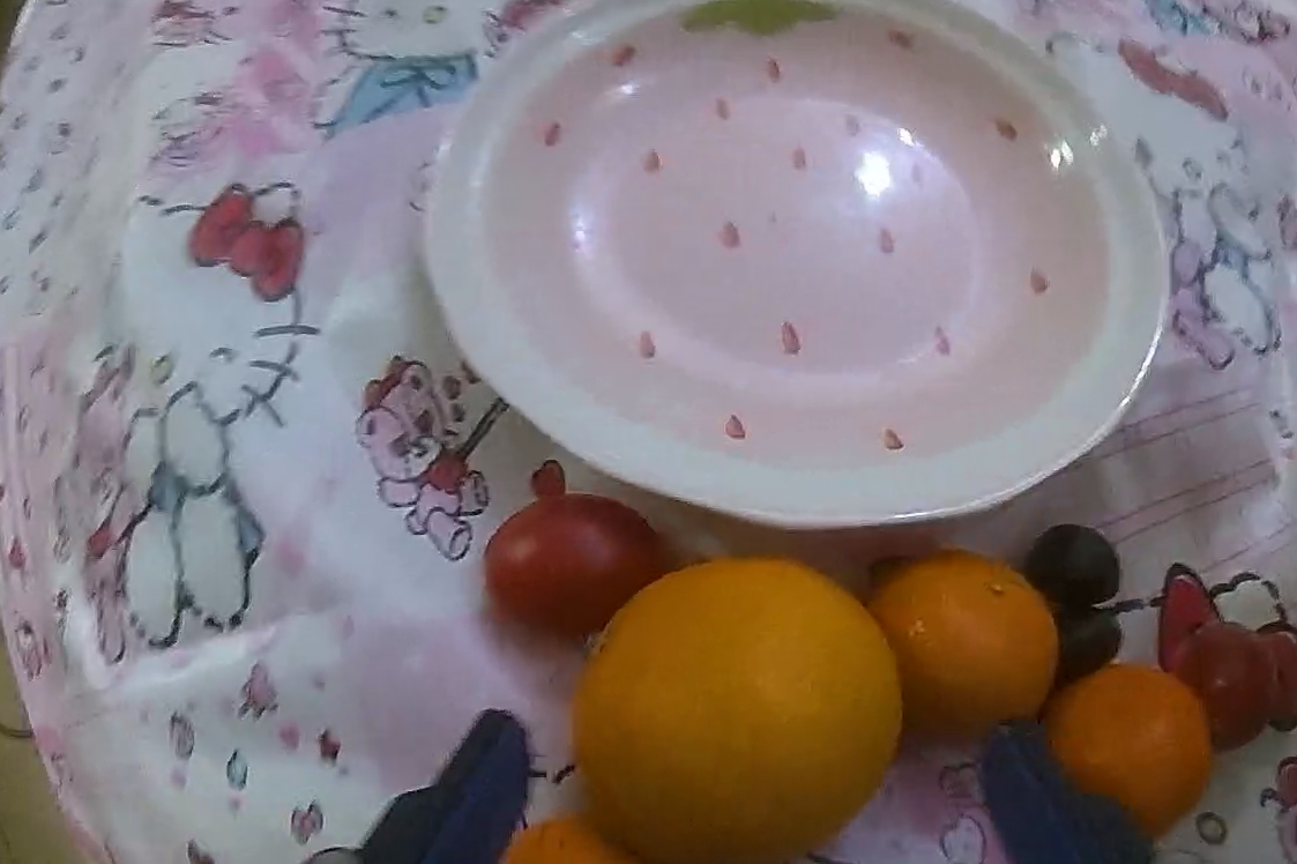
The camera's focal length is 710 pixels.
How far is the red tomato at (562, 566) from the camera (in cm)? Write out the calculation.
True size ~ 3.5 cm
Edges: (506, 616), (630, 508)
Size in pixels = sqrt((630 - 506)**2 + (616 - 508)**2) = 164 px
Depth = focal length * true size / size in pixels = 710 * 3.5 / 164 = 15.2 cm
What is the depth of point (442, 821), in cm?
7.8
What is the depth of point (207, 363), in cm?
14.2
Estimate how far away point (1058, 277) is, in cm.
18.1
